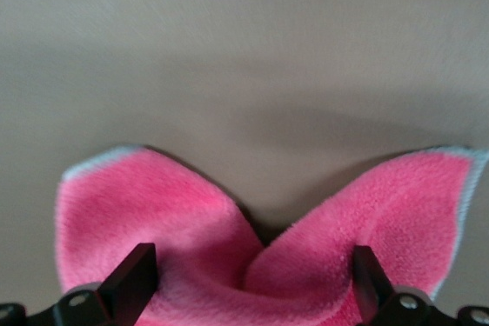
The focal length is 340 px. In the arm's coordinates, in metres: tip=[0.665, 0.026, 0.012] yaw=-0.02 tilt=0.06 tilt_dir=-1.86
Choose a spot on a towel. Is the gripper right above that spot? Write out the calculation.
Towel: at (261, 269)
Spot straight below the gripper: (257, 253)
Error right in the image ≈ 0.002 m
Error up in the image ≈ -0.003 m
Image right, in the arm's axes = (cos(yaw), sin(yaw)) = (cos(-0.02), sin(-0.02)) = (1.000, -0.020)
Image up, in the arm's axes = (-sin(yaw), cos(yaw)) = (0.020, 1.000)
Move = error right · image right + error up · image up = 0.002 · (1.000, -0.020) + (-0.003) · (0.020, 1.000) = (0.002, -0.003) m
New position = tip + move = (0.665, 0.026) + (0.002, -0.003) = (0.667, 0.023) m
Distance to move = √(0.002² + (-0.003)²) = 0.004 m
Lined up (within 0.02 m)? 0.004 < 0.02, so yes
